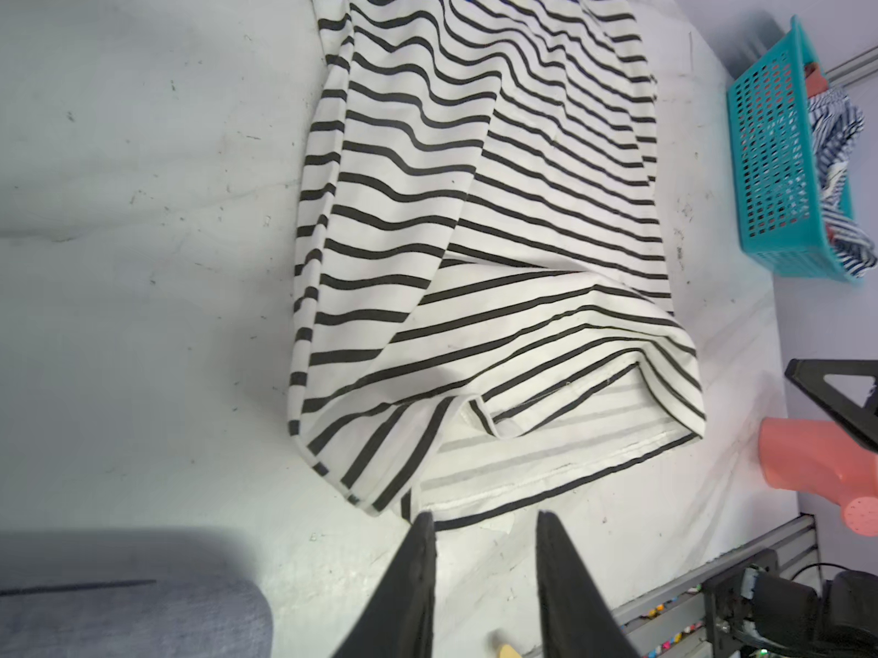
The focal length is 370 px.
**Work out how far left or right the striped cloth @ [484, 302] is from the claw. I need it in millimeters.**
left 2

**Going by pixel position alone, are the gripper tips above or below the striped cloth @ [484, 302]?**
below

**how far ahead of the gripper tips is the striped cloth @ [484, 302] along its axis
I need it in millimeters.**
169

